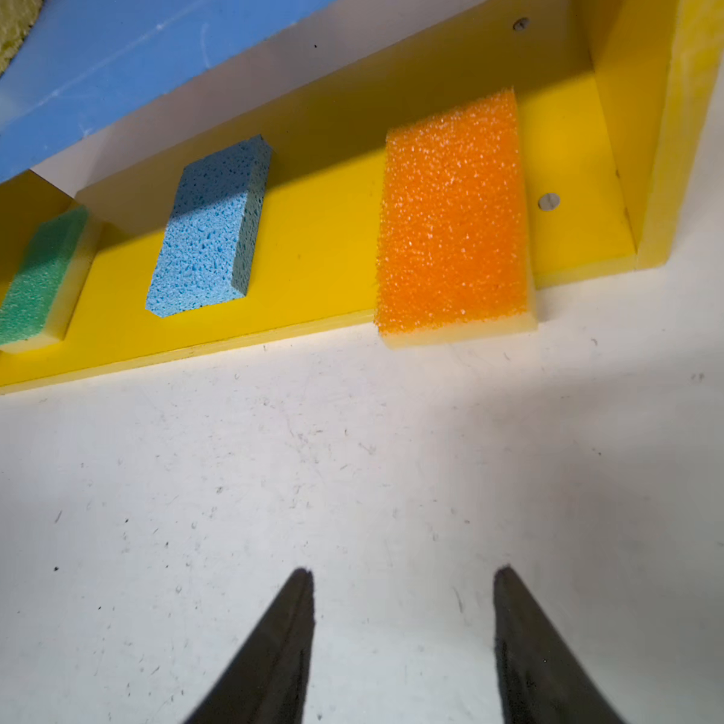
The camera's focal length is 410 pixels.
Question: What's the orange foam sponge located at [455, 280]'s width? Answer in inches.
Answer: I'd say 2.7 inches.

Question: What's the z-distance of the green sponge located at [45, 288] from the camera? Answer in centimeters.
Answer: It's about 32.0 centimeters away.

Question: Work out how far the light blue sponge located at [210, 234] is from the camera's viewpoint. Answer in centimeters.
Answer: The light blue sponge located at [210, 234] sits about 26.9 centimeters away.

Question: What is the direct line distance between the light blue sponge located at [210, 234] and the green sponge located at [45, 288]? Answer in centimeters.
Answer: Roughly 16.5 centimeters.

